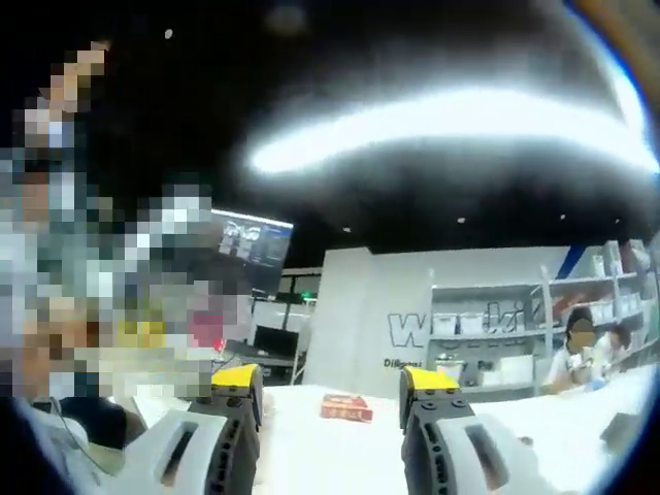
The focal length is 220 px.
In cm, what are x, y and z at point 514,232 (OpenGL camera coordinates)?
(252.0, 46.9, -219.6)

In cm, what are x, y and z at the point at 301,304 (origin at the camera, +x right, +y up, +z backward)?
(-59.3, -77.0, -432.3)

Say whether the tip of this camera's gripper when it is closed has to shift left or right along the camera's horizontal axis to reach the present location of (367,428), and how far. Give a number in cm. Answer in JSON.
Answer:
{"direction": "right", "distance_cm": 11.1}

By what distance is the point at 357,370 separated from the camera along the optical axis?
2799mm

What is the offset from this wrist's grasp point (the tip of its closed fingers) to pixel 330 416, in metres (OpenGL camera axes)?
(-0.014, -0.485, -0.527)

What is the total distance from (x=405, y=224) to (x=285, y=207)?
163.6 centimetres

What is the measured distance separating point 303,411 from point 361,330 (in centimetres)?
241.6

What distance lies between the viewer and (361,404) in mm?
714

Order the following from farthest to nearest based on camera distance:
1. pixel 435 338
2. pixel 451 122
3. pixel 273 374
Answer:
pixel 273 374
pixel 435 338
pixel 451 122

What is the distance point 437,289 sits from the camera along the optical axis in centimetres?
223.4

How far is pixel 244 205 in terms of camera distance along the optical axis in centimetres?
291.3

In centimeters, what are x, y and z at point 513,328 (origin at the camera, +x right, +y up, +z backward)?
(236.3, -80.5, -201.6)

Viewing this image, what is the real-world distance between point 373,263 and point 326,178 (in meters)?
1.579

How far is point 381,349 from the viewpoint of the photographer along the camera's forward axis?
9.167ft

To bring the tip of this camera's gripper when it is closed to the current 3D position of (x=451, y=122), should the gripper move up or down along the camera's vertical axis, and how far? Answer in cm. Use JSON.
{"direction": "up", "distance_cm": 114.0}

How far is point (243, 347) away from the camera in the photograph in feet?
9.819

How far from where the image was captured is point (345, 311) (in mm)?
3060

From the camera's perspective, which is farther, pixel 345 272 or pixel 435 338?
pixel 345 272

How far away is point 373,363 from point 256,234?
251.7cm

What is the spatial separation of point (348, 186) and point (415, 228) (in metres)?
1.087

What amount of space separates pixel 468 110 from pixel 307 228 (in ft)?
8.561

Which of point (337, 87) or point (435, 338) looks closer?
point (337, 87)

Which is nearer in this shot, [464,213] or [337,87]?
[337,87]

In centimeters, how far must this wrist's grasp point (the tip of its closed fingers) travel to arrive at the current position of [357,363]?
303.3

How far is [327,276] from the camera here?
341.1 centimetres

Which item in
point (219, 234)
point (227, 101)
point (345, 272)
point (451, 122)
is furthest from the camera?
point (345, 272)

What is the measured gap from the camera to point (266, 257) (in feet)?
3.010
